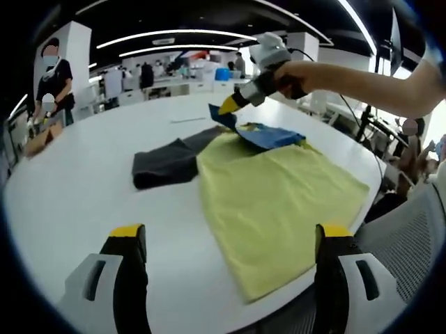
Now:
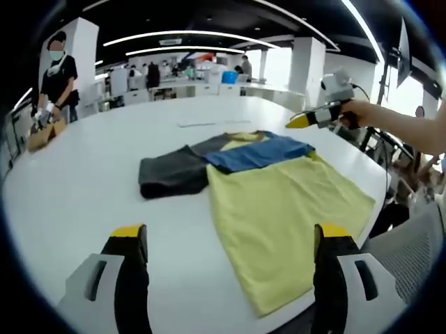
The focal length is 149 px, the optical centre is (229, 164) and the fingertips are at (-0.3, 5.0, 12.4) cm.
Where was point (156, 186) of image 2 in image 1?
[148, 177]
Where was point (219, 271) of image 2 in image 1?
[208, 255]
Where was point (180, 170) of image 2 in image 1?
[172, 162]
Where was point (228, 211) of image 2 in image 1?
[217, 198]
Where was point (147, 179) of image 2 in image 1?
[140, 171]
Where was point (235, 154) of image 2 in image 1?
[225, 144]
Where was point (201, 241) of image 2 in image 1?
[190, 226]
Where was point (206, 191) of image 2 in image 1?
[196, 179]
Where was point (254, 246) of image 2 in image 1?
[242, 230]
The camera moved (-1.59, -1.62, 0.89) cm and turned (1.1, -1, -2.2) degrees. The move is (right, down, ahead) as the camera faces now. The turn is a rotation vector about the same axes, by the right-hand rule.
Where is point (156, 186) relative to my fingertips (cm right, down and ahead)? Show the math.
Match in image 1: (148, 177)
Lens distortion: too large to triangulate
Estimated depth: about 23.2 cm
Right of the camera: about -12.7 cm
Down from the camera: about 3.9 cm
From the fingertips = (right, down, depth) - fingertips = (-12.7, 3.9, 23.2) - (-0.3, 5.0, 12.4) = (-12.4, -1.1, 10.8) cm
Would closing now pinch that exact spot? no
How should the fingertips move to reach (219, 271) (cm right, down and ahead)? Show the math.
Match in image 1: (208, 255)
Lens distortion: too large to triangulate
Estimated depth: about 14.5 cm
Right of the camera: about -1.2 cm
Down from the camera: about 13.0 cm
From the fingertips = (right, down, depth) - fingertips = (-1.2, 13.0, 14.5) - (-0.3, 5.0, 12.4) = (-0.9, 8.0, 2.1) cm
Would closing now pinch that exact spot? no
